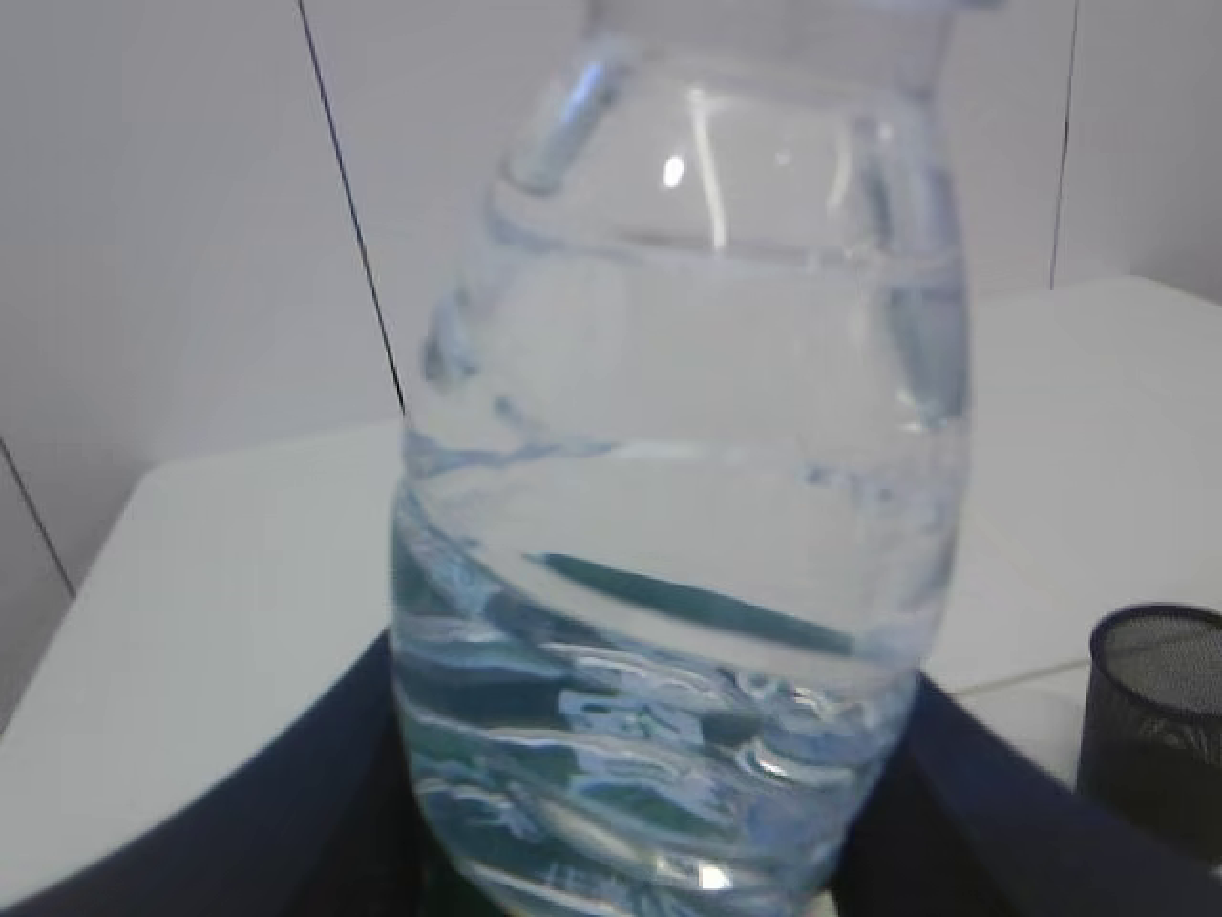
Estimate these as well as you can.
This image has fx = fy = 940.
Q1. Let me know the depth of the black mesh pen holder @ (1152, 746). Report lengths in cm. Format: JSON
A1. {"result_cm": 43.1}

